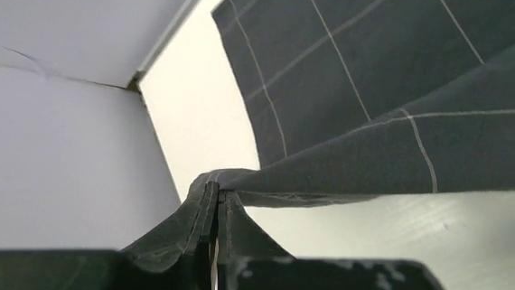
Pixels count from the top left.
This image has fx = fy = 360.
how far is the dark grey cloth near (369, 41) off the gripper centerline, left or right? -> That's 4.9 in to the right.
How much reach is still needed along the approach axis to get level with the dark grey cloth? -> 7.5 in from the fingertips.
